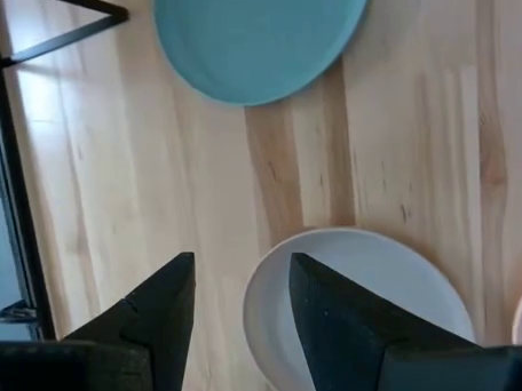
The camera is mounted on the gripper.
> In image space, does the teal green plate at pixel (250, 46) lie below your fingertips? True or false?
False
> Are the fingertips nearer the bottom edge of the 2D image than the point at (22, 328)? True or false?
False
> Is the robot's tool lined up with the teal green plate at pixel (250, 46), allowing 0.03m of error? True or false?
False
